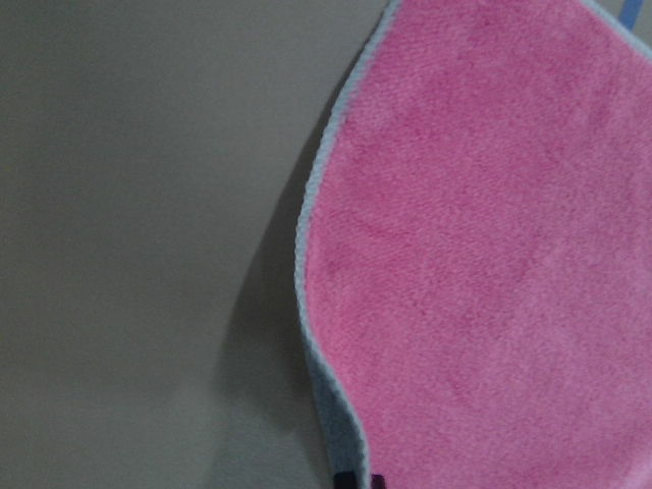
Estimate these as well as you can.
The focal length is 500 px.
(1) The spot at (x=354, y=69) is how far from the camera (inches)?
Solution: ~7.3 inches.
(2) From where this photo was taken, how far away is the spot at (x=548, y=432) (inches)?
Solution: ~8.8 inches.
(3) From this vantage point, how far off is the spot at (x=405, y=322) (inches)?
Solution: ~7.8 inches.
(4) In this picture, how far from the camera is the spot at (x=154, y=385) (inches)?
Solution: ~6.7 inches.
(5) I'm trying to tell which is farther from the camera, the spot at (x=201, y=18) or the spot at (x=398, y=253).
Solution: The spot at (x=398, y=253).
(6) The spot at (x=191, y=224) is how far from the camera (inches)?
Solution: ~6.7 inches.
